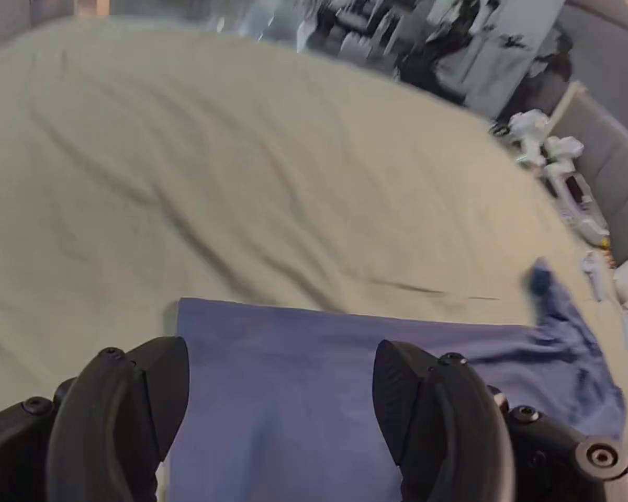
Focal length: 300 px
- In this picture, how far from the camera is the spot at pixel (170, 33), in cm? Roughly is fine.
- About 54 centimeters from the camera.
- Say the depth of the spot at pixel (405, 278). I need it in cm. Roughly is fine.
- Approximately 30 centimeters.
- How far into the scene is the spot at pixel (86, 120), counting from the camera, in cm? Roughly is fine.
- 27 centimeters from the camera.
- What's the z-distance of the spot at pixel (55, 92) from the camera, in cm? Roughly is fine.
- About 28 centimeters.
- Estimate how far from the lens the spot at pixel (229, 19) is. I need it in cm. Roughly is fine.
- 245 centimeters, roughly.
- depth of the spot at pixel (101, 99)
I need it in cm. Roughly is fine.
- That's 31 centimeters.
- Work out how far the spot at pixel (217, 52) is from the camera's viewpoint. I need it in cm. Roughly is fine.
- Around 52 centimeters.
